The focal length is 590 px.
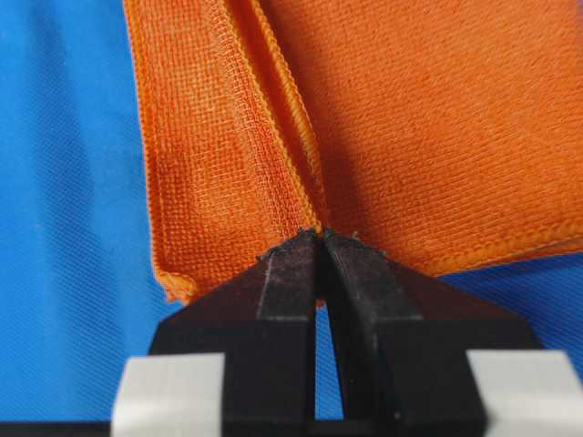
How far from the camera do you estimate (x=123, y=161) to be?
0.210 metres

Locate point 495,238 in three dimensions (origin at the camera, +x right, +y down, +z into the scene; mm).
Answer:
(63, 3, 179)

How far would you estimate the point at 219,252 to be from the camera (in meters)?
0.186

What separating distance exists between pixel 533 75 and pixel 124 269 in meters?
0.148

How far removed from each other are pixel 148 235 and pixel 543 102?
0.447ft

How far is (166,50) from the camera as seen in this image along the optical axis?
0.650ft

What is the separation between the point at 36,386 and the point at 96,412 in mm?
25

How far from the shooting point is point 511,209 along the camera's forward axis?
0.594ft

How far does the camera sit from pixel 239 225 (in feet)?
0.614

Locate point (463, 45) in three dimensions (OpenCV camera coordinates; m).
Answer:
(0.056, -0.058, 0.189)

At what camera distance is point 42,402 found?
205 millimetres

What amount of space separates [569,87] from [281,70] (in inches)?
3.46

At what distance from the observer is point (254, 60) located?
187 millimetres

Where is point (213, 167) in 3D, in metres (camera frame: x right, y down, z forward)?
(-0.024, -0.019, 0.192)

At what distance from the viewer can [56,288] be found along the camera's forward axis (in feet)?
0.686

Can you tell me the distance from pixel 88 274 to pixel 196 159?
0.188ft

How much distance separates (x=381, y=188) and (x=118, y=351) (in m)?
0.104

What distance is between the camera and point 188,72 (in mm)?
197
